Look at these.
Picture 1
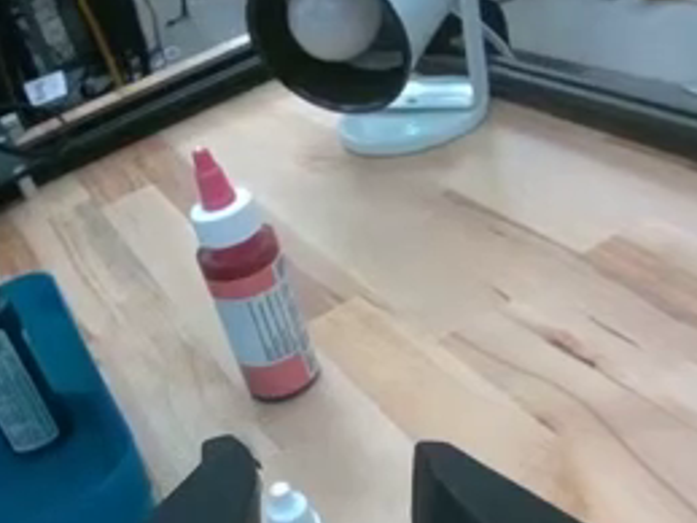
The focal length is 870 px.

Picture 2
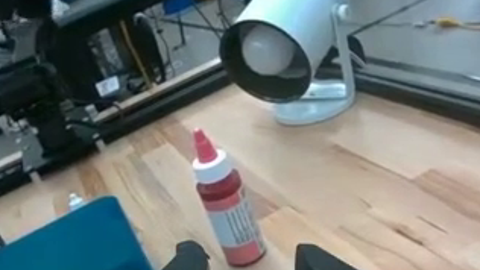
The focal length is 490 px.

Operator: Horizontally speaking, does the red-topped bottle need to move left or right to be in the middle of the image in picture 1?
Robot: right
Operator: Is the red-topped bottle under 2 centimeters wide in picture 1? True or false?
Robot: false
